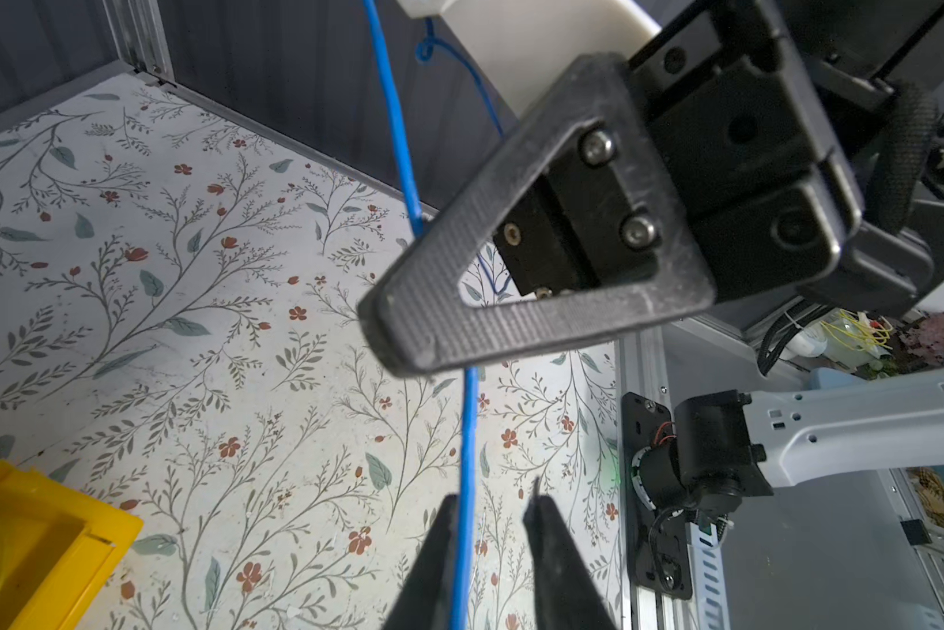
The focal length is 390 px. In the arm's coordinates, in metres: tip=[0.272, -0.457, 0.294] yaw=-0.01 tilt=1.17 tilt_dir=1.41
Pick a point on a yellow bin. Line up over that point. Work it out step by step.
Yellow bin: pixel (37, 543)
Spot straight below the gripper: (366, 599)
Offset right in the picture ≈ -0.209 m
Offset up in the picture ≈ 0.024 m
Picture right, in the arm's axes = (cos(yaw), sin(yaw)) = (cos(-0.01), sin(-0.01)) = (1.000, -0.010)
Picture up, in the arm's axes = (-sin(yaw), cos(yaw)) = (0.010, 1.000)
Move = offset right × picture right + offset up × picture up = -0.209 × (1.000, -0.010) + 0.024 × (0.010, 1.000) = (-0.209, 0.026) m
Target = tip + move = (0.272, -0.457) + (-0.209, 0.026) = (0.063, -0.431) m
Length of the move = √((-0.209)² + 0.026²) = 0.211 m
Lined up to begin with (within 0.02 m)? 0.211 ≥ 0.02, so no
